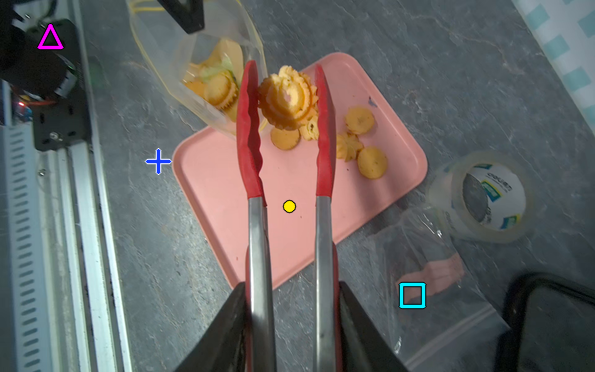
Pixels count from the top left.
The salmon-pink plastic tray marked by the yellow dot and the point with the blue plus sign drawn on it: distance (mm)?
approximately 196 millimetres

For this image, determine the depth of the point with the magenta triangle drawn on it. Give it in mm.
approximately 319 millimetres

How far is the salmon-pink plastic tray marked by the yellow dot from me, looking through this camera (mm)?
approximately 284 millimetres

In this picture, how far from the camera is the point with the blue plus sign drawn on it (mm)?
approximately 296 millimetres

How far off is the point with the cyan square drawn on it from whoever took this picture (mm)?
approximately 255 millimetres

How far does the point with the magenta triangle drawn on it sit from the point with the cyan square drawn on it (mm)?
approximately 623 millimetres

